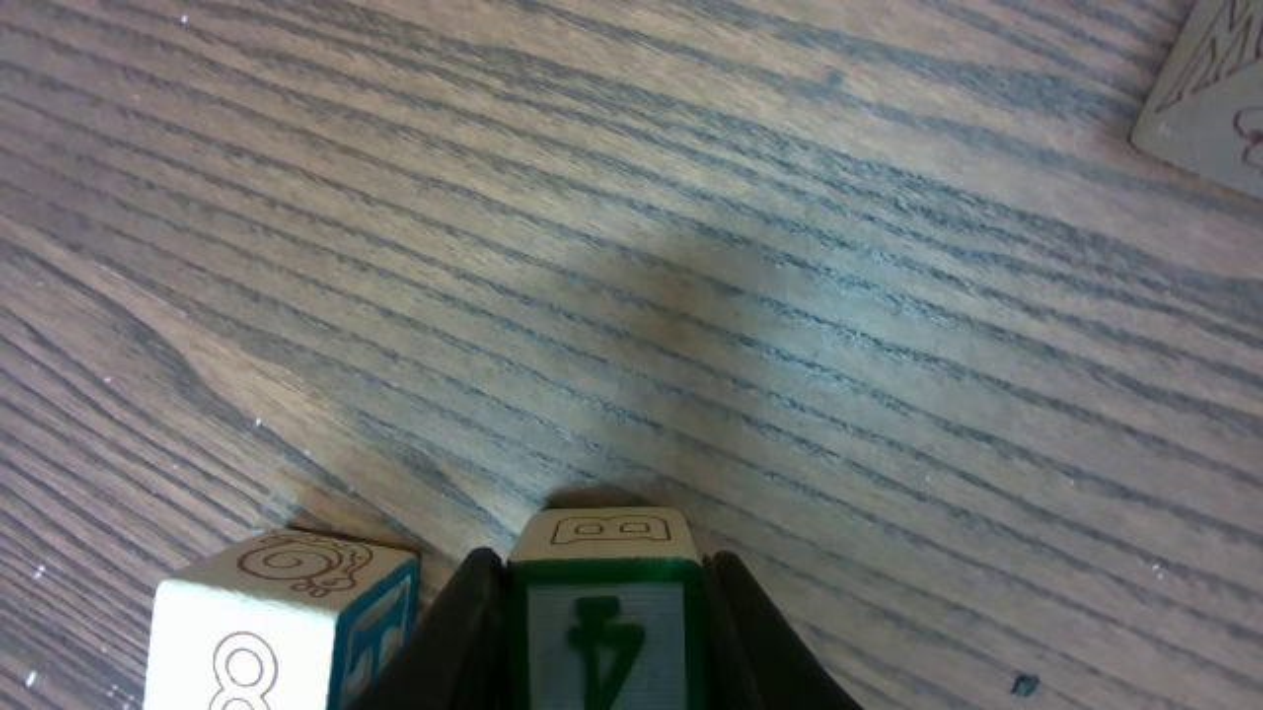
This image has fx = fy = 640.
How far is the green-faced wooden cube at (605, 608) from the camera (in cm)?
8.2
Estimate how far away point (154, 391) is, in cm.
13.3
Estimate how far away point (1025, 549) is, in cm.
11.7
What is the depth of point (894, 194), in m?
0.120
